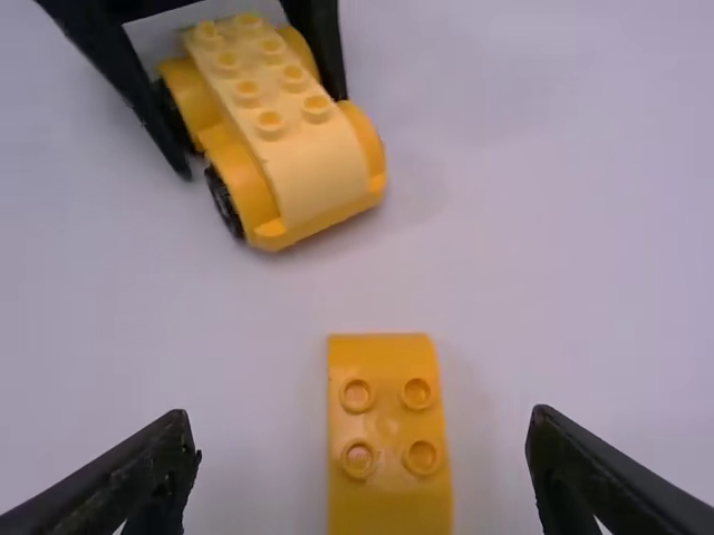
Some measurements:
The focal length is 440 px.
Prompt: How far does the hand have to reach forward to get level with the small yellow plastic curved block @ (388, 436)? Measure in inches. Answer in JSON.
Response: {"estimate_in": 0.4}

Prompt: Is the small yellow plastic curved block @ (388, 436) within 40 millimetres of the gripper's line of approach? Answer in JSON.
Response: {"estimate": true}

